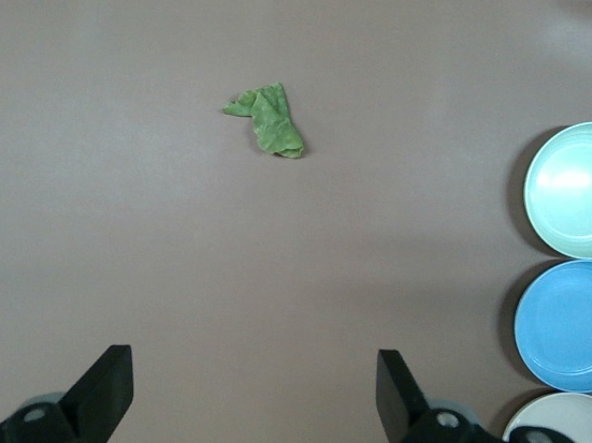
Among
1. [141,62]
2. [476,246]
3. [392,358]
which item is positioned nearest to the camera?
[392,358]

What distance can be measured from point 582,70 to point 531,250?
0.28 m

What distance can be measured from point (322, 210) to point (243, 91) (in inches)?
8.22

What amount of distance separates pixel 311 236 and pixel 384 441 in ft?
1.09

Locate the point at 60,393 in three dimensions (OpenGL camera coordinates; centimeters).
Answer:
(-35.4, -25.8, -61.4)

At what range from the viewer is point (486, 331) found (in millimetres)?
636

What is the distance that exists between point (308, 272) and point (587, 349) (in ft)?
1.41

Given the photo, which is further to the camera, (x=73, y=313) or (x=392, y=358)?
(x=73, y=313)

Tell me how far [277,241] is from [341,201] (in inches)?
4.36

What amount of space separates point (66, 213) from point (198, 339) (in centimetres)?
26.9

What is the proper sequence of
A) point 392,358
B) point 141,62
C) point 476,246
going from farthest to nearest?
point 476,246 → point 141,62 → point 392,358

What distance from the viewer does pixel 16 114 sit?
0.58 m

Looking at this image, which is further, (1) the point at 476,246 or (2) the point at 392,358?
(1) the point at 476,246

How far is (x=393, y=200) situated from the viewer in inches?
24.34

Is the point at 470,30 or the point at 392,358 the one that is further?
the point at 470,30

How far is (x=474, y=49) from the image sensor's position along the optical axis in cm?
60.9

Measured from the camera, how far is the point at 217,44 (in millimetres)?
592

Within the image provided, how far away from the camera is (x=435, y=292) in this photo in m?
0.63

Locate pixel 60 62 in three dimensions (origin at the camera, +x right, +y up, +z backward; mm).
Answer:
(-341, 231, -584)

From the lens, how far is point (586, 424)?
0.64 meters

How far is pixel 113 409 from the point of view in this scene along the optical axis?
13.4cm

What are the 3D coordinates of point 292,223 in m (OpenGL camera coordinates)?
(-0.005, -0.003, -0.614)

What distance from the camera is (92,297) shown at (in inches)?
23.92
